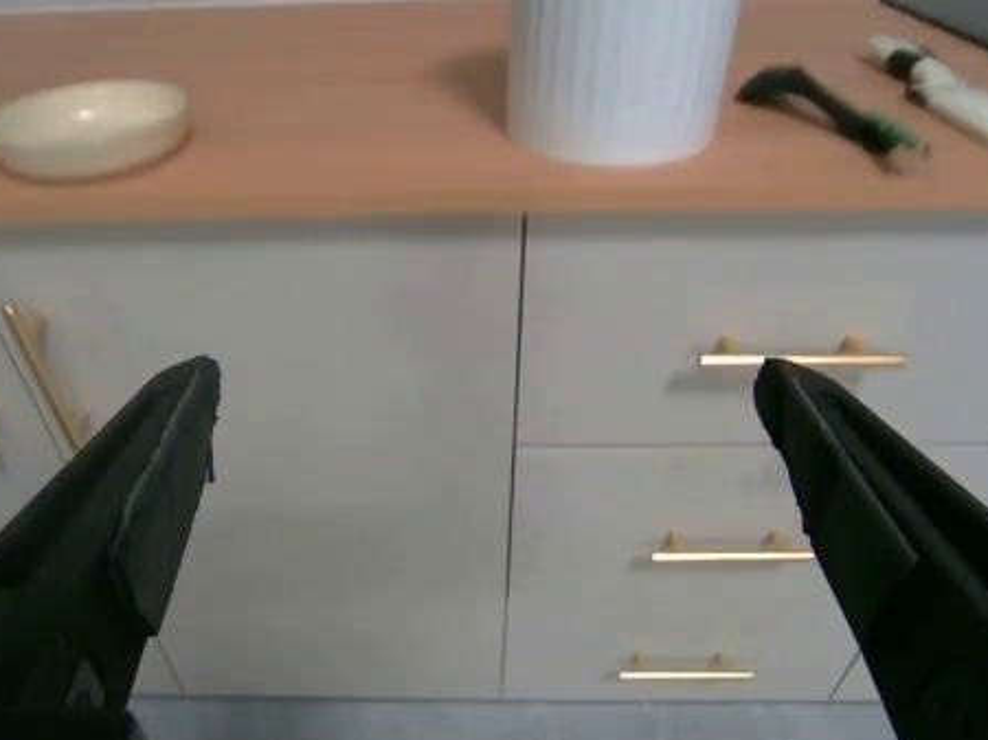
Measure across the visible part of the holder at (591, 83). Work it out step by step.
Physical size ~ 13.1 cm
Opposite edges: (508, 83), (723, 83)
Apparent size = 723 - 508 = 215 px
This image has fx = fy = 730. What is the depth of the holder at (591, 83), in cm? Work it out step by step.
Distance = focal length * physical size / apparent size = 730 * 13.1 / 215 = 44.5 cm
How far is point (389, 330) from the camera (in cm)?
51.0
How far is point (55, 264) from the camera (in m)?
0.482
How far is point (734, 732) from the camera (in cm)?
88.6
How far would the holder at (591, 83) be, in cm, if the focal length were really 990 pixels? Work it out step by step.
Distance = focal length * physical size / apparent size = 990 * 13.1 / 215 = 60.3 cm
